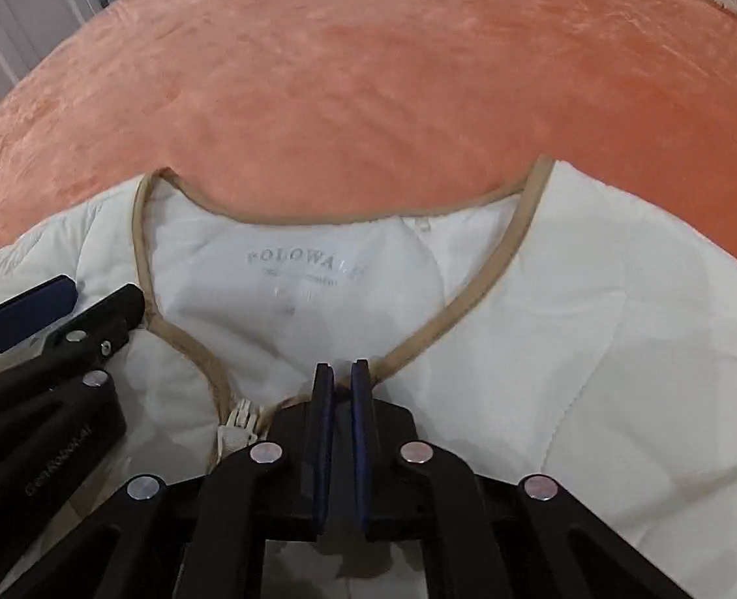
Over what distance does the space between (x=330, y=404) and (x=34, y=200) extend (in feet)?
0.895

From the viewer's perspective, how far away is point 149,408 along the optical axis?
117 mm

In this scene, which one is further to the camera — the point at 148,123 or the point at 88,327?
the point at 148,123

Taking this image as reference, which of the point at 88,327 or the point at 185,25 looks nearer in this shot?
the point at 88,327

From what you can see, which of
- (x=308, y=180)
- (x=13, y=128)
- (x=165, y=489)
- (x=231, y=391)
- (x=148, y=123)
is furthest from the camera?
(x=13, y=128)

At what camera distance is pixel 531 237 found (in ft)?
0.411

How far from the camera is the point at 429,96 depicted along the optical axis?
19.1 centimetres

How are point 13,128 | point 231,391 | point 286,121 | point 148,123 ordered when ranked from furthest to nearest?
1. point 13,128
2. point 148,123
3. point 286,121
4. point 231,391

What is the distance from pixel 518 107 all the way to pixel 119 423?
21.4 cm

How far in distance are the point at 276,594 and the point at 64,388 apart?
8.1 centimetres

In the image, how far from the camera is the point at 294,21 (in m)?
0.276

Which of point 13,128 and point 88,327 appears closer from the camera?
point 88,327

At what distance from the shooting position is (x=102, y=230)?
0.158 meters

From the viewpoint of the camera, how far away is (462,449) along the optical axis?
10.1cm

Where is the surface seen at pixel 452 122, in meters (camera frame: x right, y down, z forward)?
(0.042, -0.085, 0.178)

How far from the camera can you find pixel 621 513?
0.279 ft

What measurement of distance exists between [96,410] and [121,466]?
4.3 cm

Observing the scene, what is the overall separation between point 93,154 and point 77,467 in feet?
0.795

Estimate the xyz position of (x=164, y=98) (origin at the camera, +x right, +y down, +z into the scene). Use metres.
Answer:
(-0.149, -0.146, 0.241)

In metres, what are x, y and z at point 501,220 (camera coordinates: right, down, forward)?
(0.048, -0.027, 0.136)

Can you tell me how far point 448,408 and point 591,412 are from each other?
0.140ft

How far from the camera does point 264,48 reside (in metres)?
0.254

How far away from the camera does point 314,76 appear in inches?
8.57
